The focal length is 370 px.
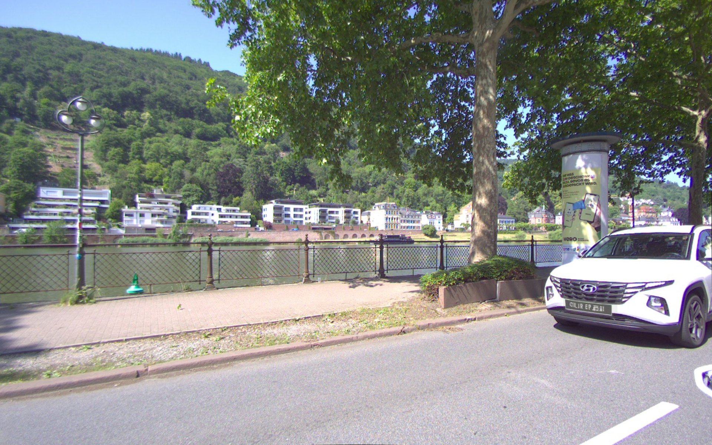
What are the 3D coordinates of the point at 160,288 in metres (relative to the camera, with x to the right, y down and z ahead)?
(-4.57, 1.41, 8.43)

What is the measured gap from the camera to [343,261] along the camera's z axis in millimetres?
10681

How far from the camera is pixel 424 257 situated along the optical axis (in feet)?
40.5

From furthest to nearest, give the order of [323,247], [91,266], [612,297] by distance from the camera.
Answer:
[323,247], [91,266], [612,297]

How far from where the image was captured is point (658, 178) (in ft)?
84.8

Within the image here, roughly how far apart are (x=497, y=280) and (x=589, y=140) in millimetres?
5864

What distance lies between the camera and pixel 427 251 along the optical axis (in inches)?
486

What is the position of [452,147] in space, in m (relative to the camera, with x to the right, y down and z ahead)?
(4.51, -3.57, 17.50)

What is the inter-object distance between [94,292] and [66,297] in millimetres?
554

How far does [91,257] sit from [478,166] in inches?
348

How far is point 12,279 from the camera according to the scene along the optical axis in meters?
7.00

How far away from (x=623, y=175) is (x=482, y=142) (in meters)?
16.6

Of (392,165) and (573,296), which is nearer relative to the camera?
(573,296)

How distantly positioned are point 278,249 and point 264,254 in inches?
16.4

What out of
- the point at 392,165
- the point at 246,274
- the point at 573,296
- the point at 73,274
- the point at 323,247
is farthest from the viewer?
the point at 392,165

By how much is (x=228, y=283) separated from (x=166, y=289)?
140 centimetres

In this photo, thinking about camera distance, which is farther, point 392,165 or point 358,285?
point 392,165

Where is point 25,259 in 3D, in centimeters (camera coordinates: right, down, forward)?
(-646, 64, 709)

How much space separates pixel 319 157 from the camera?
8826 mm

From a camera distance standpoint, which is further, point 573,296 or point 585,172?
point 585,172

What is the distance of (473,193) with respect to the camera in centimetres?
898

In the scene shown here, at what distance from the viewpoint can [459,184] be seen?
15.9 metres

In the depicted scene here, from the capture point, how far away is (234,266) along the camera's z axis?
358 inches
